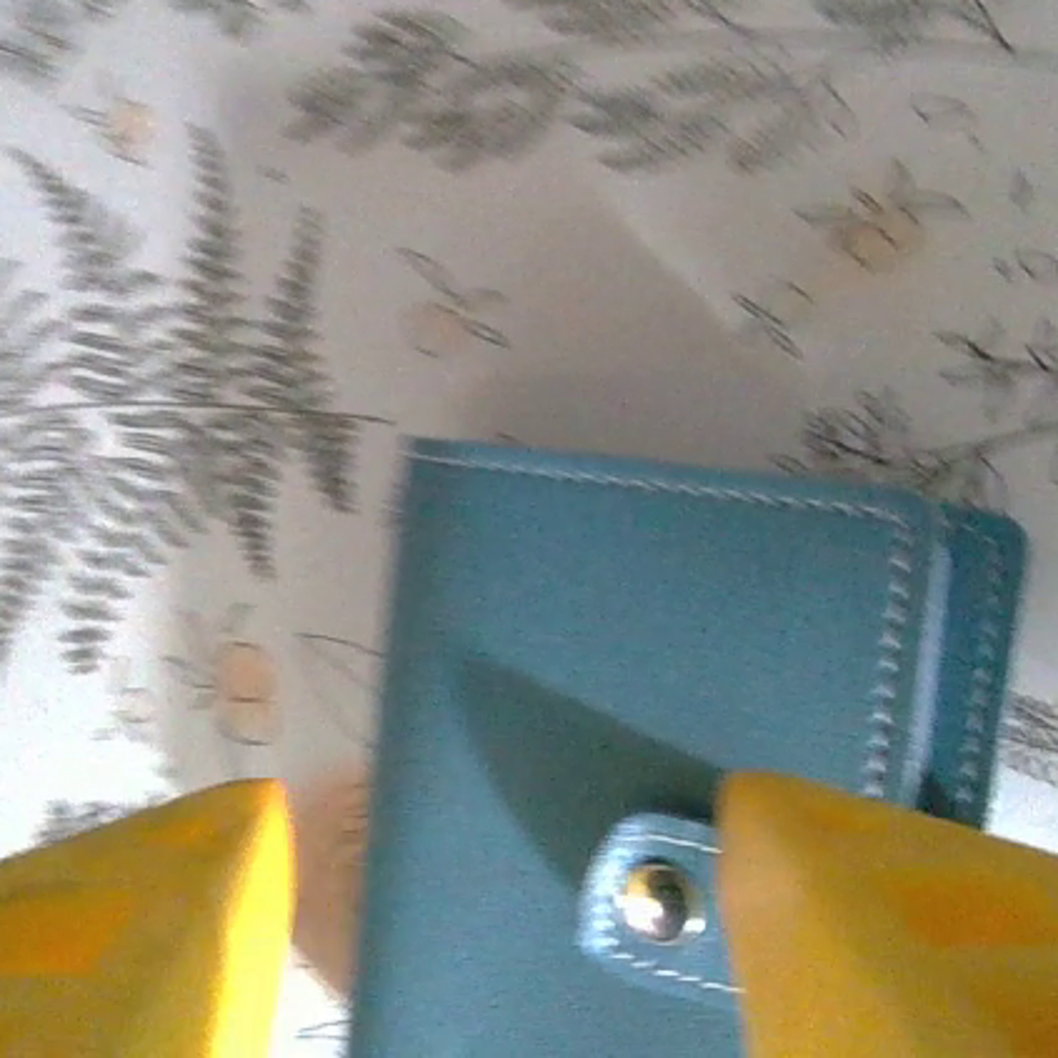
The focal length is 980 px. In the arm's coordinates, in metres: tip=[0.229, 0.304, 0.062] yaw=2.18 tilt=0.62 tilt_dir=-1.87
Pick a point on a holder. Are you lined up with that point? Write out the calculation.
Holder: at (664, 634)
Going straight down, the gripper lands at: (600, 754)
Gap right in the picture ≈ 0.009 m
Gap up in the picture ≈ 0.016 m
Picture right, in the arm's axes = (cos(yaw), sin(yaw)) = (cos(2.18), sin(2.18)) = (-0.572, 0.820)
Picture up, in the arm's axes = (-sin(yaw), cos(yaw)) = (-0.820, -0.572)
Move = gap right · picture right + gap up · picture up = 0.009 · (-0.572, 0.820) + 0.016 · (-0.820, -0.572) = (-0.018, -0.002) m
New position = tip + move = (0.229, 0.304) + (-0.018, -0.002) = (0.211, 0.302) m
Length of the move = √((-0.018)² + (-0.002)²) = 0.018 m
Lined up (within 0.02 m)? 0.018 < 0.02, so yes
